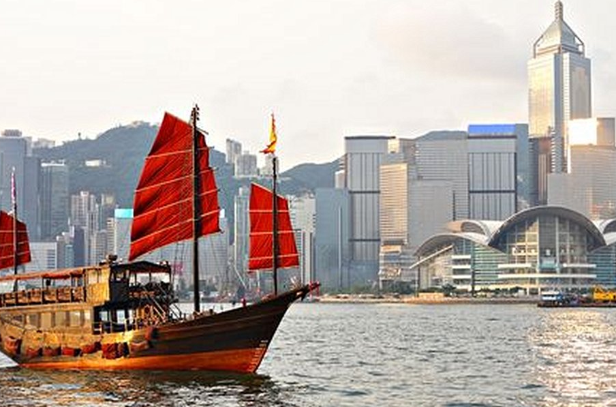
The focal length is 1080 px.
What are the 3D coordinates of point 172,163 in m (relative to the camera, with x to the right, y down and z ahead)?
(-7.90, -2.31, 63.37)

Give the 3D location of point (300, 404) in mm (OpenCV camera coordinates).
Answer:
(-318, 8976, 48491)

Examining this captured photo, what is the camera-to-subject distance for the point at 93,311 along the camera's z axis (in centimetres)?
6162

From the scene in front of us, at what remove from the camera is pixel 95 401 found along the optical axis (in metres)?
49.6

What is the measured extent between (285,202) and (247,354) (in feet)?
30.9

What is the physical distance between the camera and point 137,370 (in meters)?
59.6

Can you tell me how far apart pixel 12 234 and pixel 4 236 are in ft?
1.97

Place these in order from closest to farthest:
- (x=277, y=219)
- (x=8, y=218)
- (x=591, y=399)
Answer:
(x=591, y=399)
(x=277, y=219)
(x=8, y=218)

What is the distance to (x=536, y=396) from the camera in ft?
168

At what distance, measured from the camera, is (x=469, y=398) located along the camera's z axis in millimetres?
50546

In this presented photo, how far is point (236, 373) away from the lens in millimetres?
58698

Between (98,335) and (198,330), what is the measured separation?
708 centimetres

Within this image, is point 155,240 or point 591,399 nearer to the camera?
point 591,399

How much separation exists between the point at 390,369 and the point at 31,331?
21.9 metres

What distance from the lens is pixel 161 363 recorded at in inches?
2309

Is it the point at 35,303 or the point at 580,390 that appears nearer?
the point at 580,390

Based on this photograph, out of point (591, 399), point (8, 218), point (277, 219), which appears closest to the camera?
point (591, 399)

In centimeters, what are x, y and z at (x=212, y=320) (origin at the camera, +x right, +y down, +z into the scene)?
(-505, 618, 5727)

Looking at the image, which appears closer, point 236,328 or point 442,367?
point 236,328

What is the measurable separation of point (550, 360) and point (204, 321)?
27.7m

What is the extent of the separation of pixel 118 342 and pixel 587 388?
82.5ft

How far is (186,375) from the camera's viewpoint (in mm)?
58704

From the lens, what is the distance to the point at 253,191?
63231 millimetres
